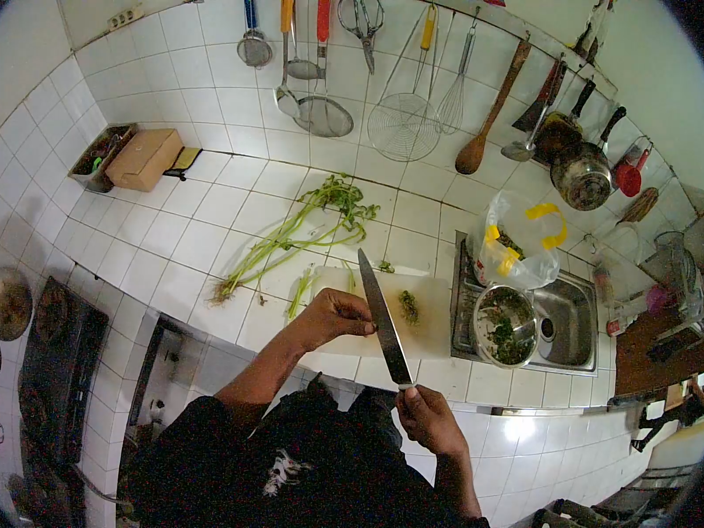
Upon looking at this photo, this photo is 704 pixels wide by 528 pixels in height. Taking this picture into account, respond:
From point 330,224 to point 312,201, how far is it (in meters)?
0.098

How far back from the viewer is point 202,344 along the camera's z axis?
1.298 m

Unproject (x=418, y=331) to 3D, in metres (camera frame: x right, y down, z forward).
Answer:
(0.174, 0.175, 0.683)

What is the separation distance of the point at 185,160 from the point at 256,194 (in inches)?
14.84

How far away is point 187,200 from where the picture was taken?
782 millimetres

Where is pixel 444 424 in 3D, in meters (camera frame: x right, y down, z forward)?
(0.127, 0.214, 0.303)

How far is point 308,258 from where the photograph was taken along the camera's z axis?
741mm

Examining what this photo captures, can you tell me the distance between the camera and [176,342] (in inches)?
45.07

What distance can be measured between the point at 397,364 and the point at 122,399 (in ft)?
3.387

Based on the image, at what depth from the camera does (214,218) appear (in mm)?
757

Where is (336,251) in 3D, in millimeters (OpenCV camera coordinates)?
(-44, -35, 758)

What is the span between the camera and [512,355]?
25.65 inches

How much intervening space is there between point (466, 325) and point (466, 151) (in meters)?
0.479

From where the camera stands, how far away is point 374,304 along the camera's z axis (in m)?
0.335

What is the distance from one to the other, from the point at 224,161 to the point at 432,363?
0.951 m

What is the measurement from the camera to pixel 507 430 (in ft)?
4.442

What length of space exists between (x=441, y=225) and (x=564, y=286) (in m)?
0.707

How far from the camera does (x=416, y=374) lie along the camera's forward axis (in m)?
0.646
